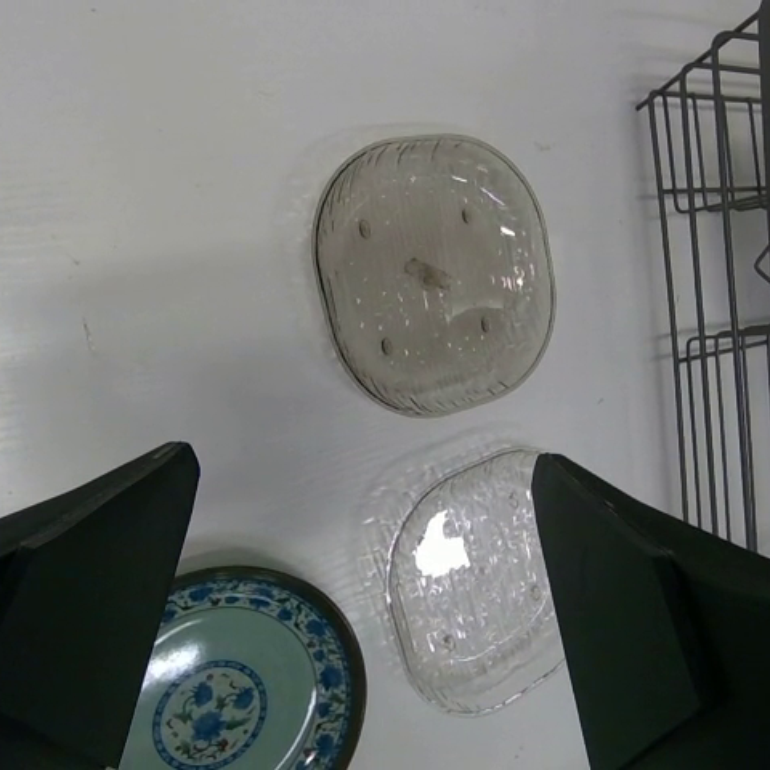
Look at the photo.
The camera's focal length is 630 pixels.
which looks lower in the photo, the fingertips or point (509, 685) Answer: Point (509, 685) is lower in the photo.
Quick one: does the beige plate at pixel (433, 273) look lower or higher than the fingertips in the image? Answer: The beige plate at pixel (433, 273) is higher in the image.
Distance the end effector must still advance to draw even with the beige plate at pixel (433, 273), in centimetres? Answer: 19 cm along the approach axis.
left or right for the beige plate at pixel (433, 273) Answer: Looks like right.
